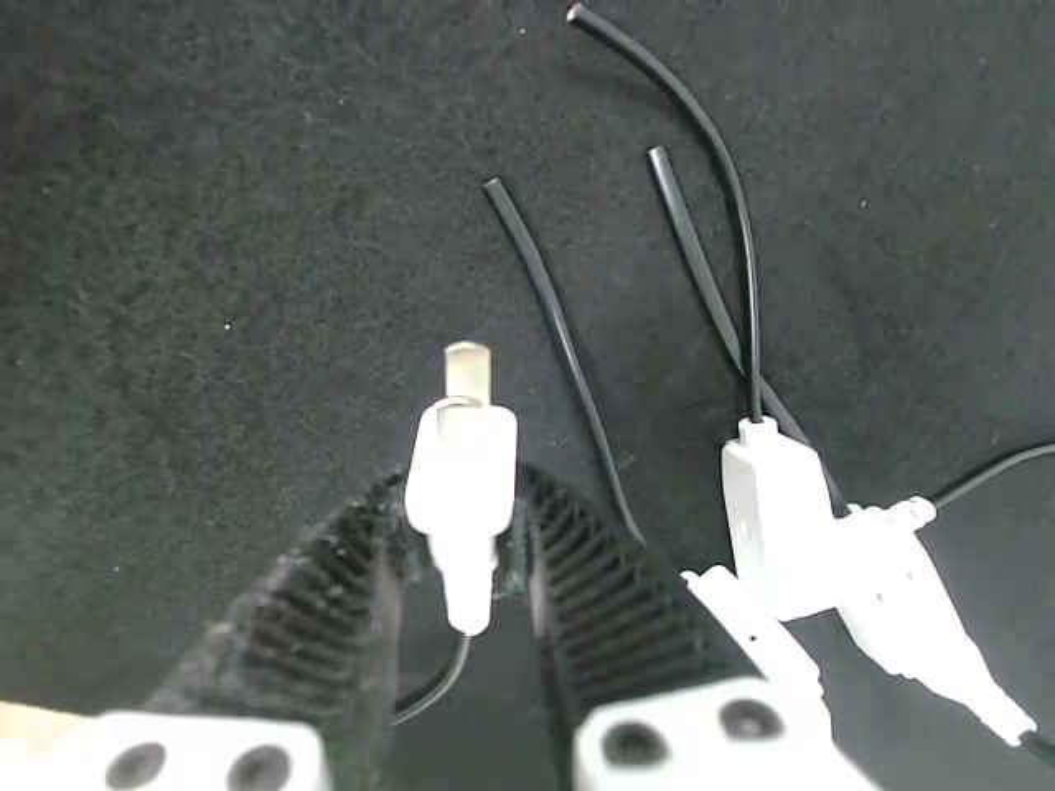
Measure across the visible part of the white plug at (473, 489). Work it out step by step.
True size: about 1.7 cm
Edge pixels: (409, 476), (513, 498)
Apparent size = sqrt((513 - 409)^2 + (498 - 476)^2) = 106 px
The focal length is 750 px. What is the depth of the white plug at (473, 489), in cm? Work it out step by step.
Depth = focal length * true size / apparent size = 750 * 1.7 / 106 = 12.0 cm
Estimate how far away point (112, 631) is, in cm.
20.3
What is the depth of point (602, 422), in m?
0.215
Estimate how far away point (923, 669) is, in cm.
22.6
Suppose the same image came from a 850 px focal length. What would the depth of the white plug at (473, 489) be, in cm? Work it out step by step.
Depth = focal length * true size / apparent size = 850 * 1.7 / 106 = 13.6 cm
